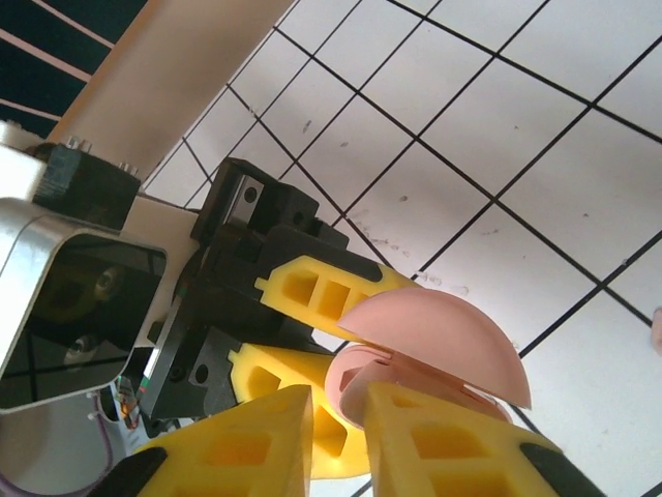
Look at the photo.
Checking: how far is the point at <527, 173> from the point at <54, 411>, in cm?
Answer:
The estimated distance from the point at <54, 411> to the point at <527, 173> is 64.5 centimetres.
For this image, determine the depth of the point at <505, 353>. Give it in cm.
Answer:
The camera is separated from the point at <505, 353> by 9.7 centimetres.
How far away does the point at <395, 168> sit from the point where this was shot, in cm?
Answer:
Along the camera's viewing axis, the point at <395, 168> is 38.8 centimetres out.
Are the camera and the point at <527, 173> less than 60 centimetres apart?
Answer:
yes
What's the camera depth reading for the point at <511, 198>, in cm?
Answer:
The distance from the camera to the point at <511, 198> comes out to 32.4 centimetres.
What depth does the camera see the point at <54, 411> at, in cm?
Answer:
Relative to the camera, the point at <54, 411> sits at a depth of 55.3 centimetres.
